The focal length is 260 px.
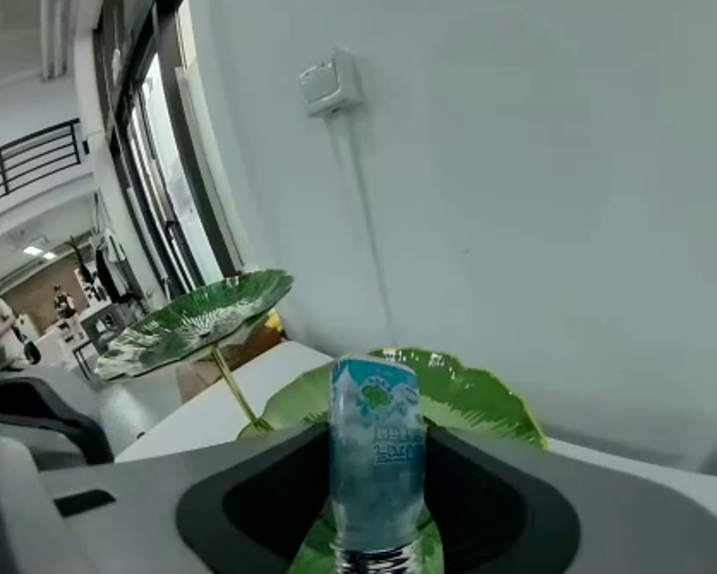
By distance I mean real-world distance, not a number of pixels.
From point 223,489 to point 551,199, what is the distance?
379 millimetres

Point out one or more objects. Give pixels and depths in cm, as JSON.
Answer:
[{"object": "blue label", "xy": [381, 454], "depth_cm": 8.3}]

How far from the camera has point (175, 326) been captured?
0.225 metres

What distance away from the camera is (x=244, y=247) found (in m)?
1.462

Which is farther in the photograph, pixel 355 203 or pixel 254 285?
pixel 355 203

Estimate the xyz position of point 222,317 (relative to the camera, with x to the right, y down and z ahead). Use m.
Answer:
(-0.127, 0.027, 0.225)

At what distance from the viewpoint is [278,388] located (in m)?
0.505

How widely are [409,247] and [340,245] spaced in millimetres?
150

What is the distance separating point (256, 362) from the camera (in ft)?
2.033

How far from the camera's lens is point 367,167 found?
406 mm

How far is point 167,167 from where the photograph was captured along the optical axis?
1636 mm

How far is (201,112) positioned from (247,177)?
3.593ft

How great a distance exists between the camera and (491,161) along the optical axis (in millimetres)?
291

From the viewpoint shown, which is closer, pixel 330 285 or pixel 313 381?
pixel 313 381

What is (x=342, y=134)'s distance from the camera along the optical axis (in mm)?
405

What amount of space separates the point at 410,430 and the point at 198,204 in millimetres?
1714

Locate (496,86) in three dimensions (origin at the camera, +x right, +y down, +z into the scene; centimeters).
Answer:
(16.0, -24.7, 24.5)
